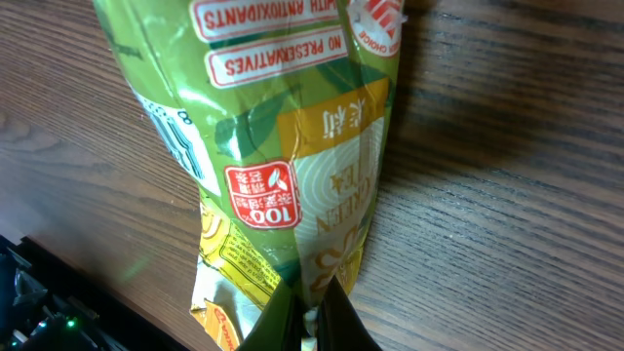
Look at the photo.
<question>Distance of pixel (100, 109) from the lens? In cm, please. Digits only.</question>
<answer>16.5</answer>
<question>Which of pixel (59, 51) or pixel (522, 224) is the shorter distance from the camera?</question>
<answer>pixel (522, 224)</answer>
<question>What distance separates pixel (59, 51) from pixel (196, 213)? In cm, please. Digits only.</question>
<answer>10.5</answer>
